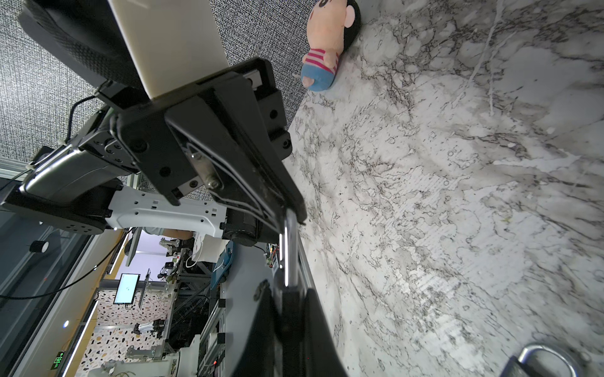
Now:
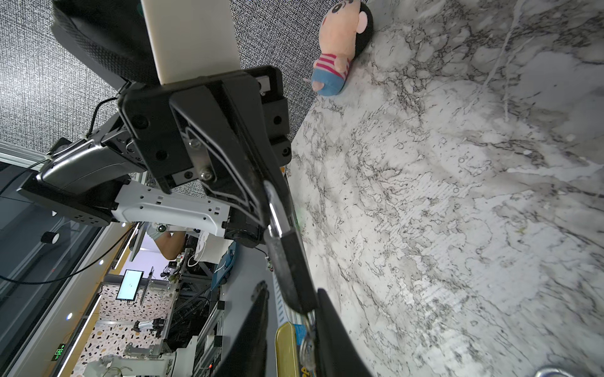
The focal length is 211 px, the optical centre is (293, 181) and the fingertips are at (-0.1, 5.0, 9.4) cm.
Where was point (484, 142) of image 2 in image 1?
[471, 136]
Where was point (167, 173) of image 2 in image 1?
[173, 187]
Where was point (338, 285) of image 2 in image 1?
[337, 278]
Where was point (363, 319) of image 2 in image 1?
[363, 309]
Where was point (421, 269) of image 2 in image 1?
[416, 259]
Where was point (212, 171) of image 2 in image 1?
[218, 178]
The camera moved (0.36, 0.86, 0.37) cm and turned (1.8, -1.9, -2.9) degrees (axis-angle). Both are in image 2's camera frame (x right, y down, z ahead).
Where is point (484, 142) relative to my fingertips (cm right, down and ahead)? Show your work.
In image 1: (471, 136)
Lens distortion: small
Corrected for the turn = (471, 136) rotated by (-1.8, 1.9, 2.9) degrees = (484, 151)
Disparity in y = 151 − 142 = 9 px, too small to triangulate
Estimated depth ≈ 20.6 cm
Right of the camera ≈ 18.7 cm
Down from the camera ≈ -3.5 cm
From the fingertips = (right, down, depth) − fingertips = (18.7, -3.5, 20.6) − (-0.1, 5.0, 9.4) = (18.8, -8.5, 11.2) cm
Would closing now pinch that exact spot? no
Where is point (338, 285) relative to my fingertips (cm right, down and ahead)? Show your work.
In image 1: (337, 278)
Lens distortion: small
Corrected for the turn = (337, 278) rotated by (-1.8, 1.9, 2.9) degrees = (340, 289)
Disparity in y = 289 − 285 = 4 px, too small to triangulate
Estimated depth ≈ 31.8 cm
Right of the camera ≈ 6.8 cm
Down from the camera ≈ 14.8 cm
From the fingertips = (right, down, depth) − fingertips = (6.8, 14.8, 31.8) − (-0.1, 5.0, 9.4) = (6.9, 9.8, 22.4) cm
Would closing now pinch that exact spot? no
